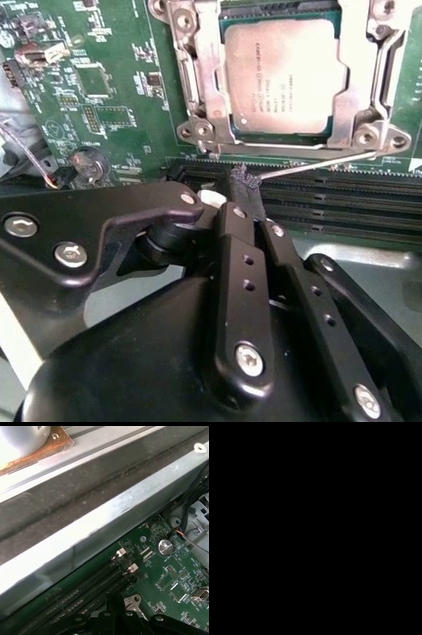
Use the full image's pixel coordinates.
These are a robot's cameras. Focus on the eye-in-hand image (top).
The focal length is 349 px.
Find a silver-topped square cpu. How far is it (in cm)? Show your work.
Pixel: (281, 75)
Edge pixels: (227, 78), (345, 75)
Size in the image = sqrt((345 - 227)^2 + (78 - 75)^2) = 118 px
Actual size: about 4.4 cm
Depth = focal length * actual size / size in the image = 349 * 4.4 / 118 = 13.0 cm
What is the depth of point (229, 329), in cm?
6.8
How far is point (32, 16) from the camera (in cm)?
15.4
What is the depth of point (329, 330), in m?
0.08
